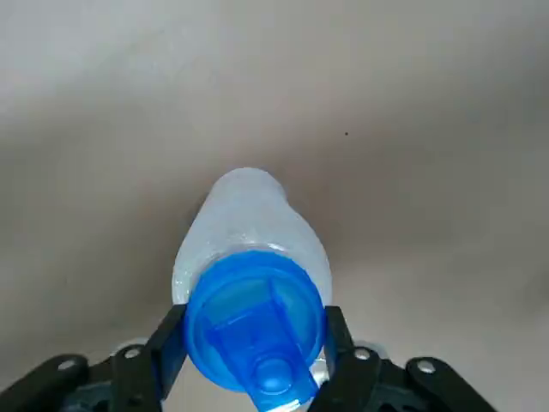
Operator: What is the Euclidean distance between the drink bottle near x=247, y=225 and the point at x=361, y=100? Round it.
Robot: About 25 centimetres.
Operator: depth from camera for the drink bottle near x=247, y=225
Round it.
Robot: About 17 centimetres.
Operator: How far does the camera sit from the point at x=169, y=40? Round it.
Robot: About 35 centimetres.
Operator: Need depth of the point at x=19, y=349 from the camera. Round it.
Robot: About 47 centimetres.
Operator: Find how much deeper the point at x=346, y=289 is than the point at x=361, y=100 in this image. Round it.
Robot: About 7 centimetres.
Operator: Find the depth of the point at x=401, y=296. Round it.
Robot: About 43 centimetres.
